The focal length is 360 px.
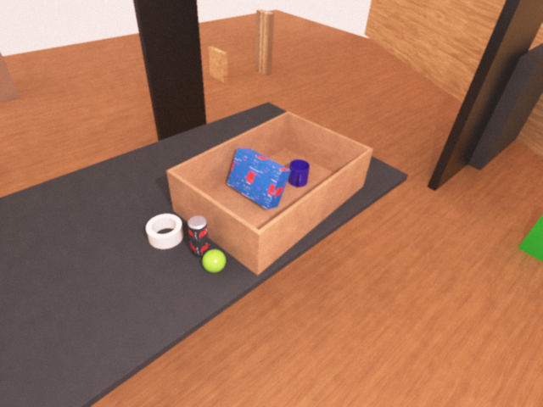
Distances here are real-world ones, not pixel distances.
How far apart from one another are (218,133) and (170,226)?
2.065ft

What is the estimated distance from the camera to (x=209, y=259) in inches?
39.72

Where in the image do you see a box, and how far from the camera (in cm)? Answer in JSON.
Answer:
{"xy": [258, 177], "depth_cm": 122.9}

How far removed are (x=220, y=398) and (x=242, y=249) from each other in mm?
802

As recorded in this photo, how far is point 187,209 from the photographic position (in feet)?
3.800

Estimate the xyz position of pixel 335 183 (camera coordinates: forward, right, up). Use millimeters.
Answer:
(1168, 209, 65)

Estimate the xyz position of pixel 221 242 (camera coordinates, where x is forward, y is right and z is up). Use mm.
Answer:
(1103, -156, -119)

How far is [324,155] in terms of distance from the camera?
1.440 m

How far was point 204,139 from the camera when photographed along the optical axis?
1602 millimetres

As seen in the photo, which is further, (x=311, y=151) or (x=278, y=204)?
(x=311, y=151)

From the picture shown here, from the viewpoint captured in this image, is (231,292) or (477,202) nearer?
(231,292)

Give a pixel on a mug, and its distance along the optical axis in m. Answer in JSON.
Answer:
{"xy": [299, 176], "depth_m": 1.309}

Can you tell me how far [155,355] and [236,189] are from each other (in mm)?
622

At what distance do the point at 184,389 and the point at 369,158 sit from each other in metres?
1.194

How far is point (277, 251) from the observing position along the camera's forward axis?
1069 mm

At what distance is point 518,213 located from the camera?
2.456 metres

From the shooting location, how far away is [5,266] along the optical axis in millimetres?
1024

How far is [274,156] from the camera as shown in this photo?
1.520 meters

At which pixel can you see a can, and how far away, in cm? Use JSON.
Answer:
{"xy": [198, 236], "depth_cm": 101.5}

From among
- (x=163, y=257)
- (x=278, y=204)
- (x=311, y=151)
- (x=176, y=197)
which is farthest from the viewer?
(x=311, y=151)
